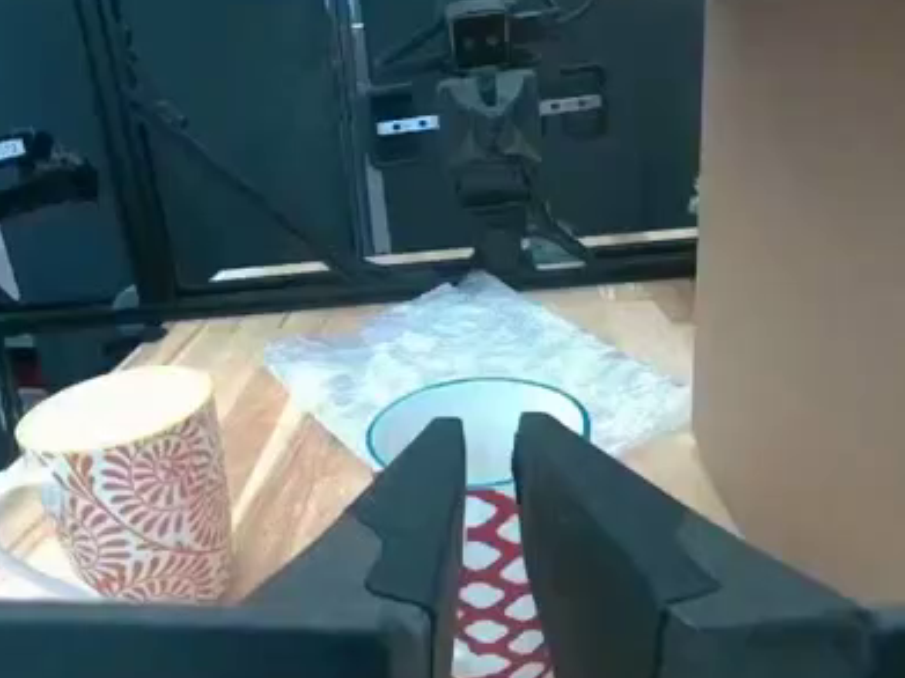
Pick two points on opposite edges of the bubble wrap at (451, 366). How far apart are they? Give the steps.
Real size: about 28.5 cm
Edges: (277, 373), (635, 359)
Size in pixels = sqrt((635 - 277)^2 + (373 - 359)^2) = 358 px
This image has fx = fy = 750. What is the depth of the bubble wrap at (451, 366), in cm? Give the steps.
Distance = focal length * real size / size in pixels = 750 * 28.5 / 358 = 59.7 cm
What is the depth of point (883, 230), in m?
0.213
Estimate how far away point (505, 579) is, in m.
0.251
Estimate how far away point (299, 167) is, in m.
0.811
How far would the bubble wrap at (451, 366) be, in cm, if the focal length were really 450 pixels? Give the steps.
Distance = focal length * real size / size in pixels = 450 * 28.5 / 358 = 35.8 cm
